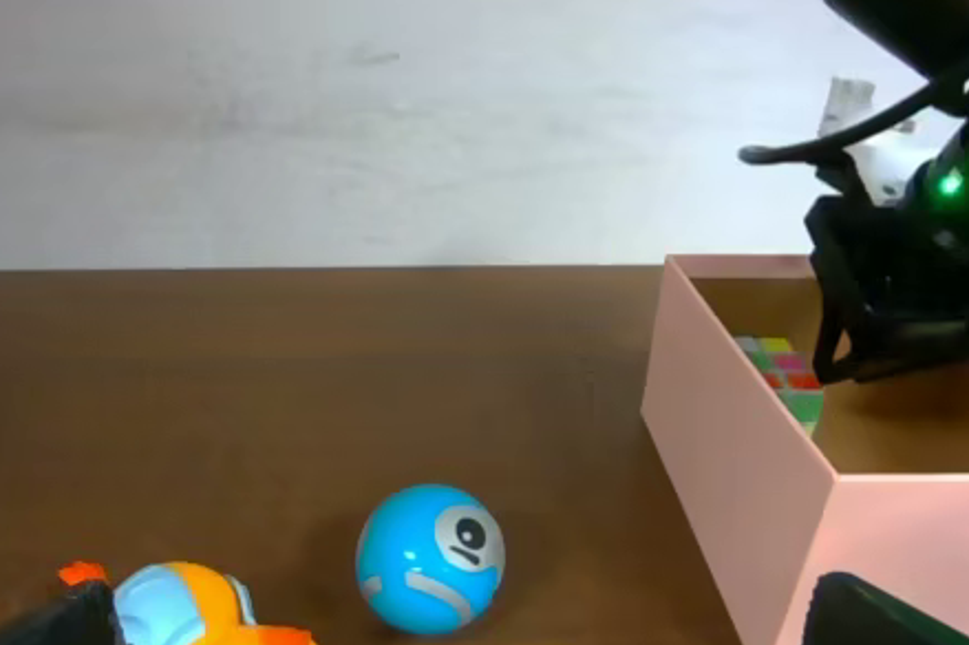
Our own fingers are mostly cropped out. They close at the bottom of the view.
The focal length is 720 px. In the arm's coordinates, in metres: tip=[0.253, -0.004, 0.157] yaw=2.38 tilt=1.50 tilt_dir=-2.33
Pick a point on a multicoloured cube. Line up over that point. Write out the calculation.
Multicoloured cube: pixel (782, 363)
Where the gripper would land: below the image
Gap right in the image ≈ 0.162 m
Gap up in the image ≈ 0.255 m
Image right, in the arm's axes = (cos(yaw), sin(yaw)) = (cos(2.38), sin(2.38)) = (-0.724, 0.690)
Image up, in the arm's axes = (-sin(yaw), cos(yaw)) = (-0.690, -0.724)
Move = gap right × image right + gap up × image up = 0.162 × (-0.724, 0.690) + 0.255 × (-0.690, -0.724) = (-0.293, -0.073) m
Goal = tip + move = (0.253, -0.004) + (-0.293, -0.073) = (-0.040, -0.077) m
Distance to move = √((-0.293)² + (-0.073)²) = 0.302 m
Lined up before the move (within 0.02 m)? 0.302 ≥ 0.02, so no
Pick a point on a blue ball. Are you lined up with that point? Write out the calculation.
Blue ball: pixel (429, 544)
Where the gripper would land: below the image
Gap right in the image ≈ -0.013 m
Gap up in the image ≈ 0.127 m
Image right, in the arm's axes = (cos(yaw), sin(yaw)) = (cos(2.38), sin(2.38)) = (-0.724, 0.690)
Image up, in the arm's axes = (-sin(yaw), cos(yaw)) = (-0.690, -0.724)
Move = gap right × image right + gap up × image up = -0.013 × (-0.724, 0.690) + 0.127 × (-0.690, -0.724) = (-0.078, -0.101) m
Goal = tip + move = (0.253, -0.004) + (-0.078, -0.101) = (0.175, -0.105) m
Distance to move = √((-0.078)² + (-0.101)²) = 0.128 m
Lined up (within 0.02 m)? 0.128 ≥ 0.02, so no
